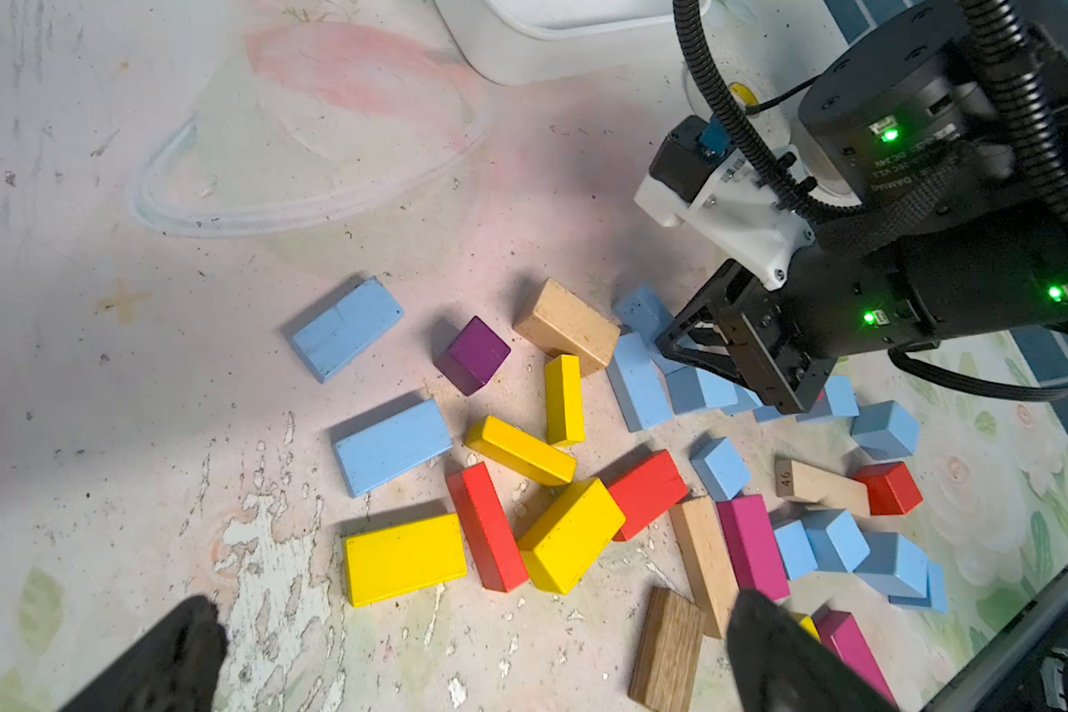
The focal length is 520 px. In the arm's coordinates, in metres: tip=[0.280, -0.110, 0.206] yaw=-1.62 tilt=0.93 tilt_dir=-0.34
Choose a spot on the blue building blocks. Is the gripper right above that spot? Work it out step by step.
Blue building blocks: pixel (392, 446)
Going straight down, the gripper lands at: (332, 565)
Error right in the picture ≈ 0.024 m
Error up in the picture ≈ 0.054 m
Picture right, in the arm's axes = (cos(yaw), sin(yaw)) = (cos(-1.62), sin(-1.62)) = (-0.049, -0.999)
Picture up, in the arm's axes = (-sin(yaw), cos(yaw)) = (0.999, -0.049)
Move = error right · picture right + error up · picture up = 0.024 · (-0.049, -0.999) + 0.054 · (0.999, -0.049) = (0.053, -0.027) m
Goal = tip + move = (0.280, -0.110) + (0.053, -0.027) = (0.333, -0.137) m
Length of the move = √(0.053² + (-0.027)²) = 0.059 m
Lined up (within 0.02 m)? 0.059 ≥ 0.02, so no
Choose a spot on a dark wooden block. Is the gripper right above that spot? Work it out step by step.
Dark wooden block: pixel (667, 658)
Going straight down, the gripper lands at: (332, 565)
Error right in the picture ≈ 0.189 m
Error up in the picture ≈ -0.049 m
Picture right, in the arm's axes = (cos(yaw), sin(yaw)) = (cos(-1.62), sin(-1.62)) = (-0.049, -0.999)
Picture up, in the arm's axes = (-sin(yaw), cos(yaw)) = (0.999, -0.049)
Move = error right · picture right + error up · picture up = 0.189 · (-0.049, -0.999) + (-0.049) · (0.999, -0.049) = (-0.058, -0.186) m
Goal = tip + move = (0.280, -0.110) + (-0.058, -0.186) = (0.222, -0.296) m
Length of the move = √((-0.058)² + (-0.186)²) = 0.195 m
Lined up (within 0.02 m)? 0.195 ≥ 0.02, so no
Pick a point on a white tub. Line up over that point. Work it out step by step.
White tub: pixel (452, 16)
Going straight down, the gripper lands at: (332, 565)
Error right in the picture ≈ 0.052 m
Error up in the picture ≈ 0.357 m
Picture right, in the arm's axes = (cos(yaw), sin(yaw)) = (cos(-1.62), sin(-1.62)) = (-0.049, -0.999)
Picture up, in the arm's axes = (-sin(yaw), cos(yaw)) = (0.999, -0.049)
Move = error right · picture right + error up · picture up = 0.052 · (-0.049, -0.999) + 0.357 · (0.999, -0.049) = (0.354, -0.069) m
Goal = tip + move = (0.280, -0.110) + (0.354, -0.069) = (0.634, -0.179) m
Length of the move = √(0.354² + (-0.069)²) = 0.361 m
Already lined up (within 0.02 m)? 0.361 ≥ 0.02, so no
